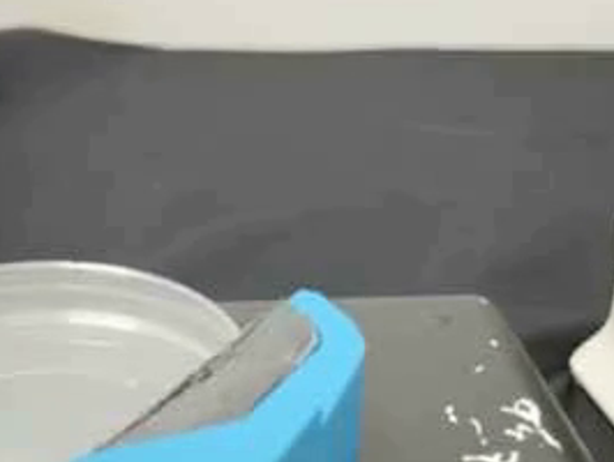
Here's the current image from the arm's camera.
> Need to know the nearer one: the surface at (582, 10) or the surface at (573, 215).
The nearer to the camera, of the surface at (582, 10) and the surface at (573, 215), is the surface at (573, 215).
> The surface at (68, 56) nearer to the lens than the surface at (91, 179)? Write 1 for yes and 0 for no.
0
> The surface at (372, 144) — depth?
From where the picture was taken, the surface at (372, 144) is about 0.761 m away.
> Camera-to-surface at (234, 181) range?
From the look of it, the surface at (234, 181) is 0.698 m from the camera.
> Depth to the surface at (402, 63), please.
The camera is separated from the surface at (402, 63) by 0.988 m.
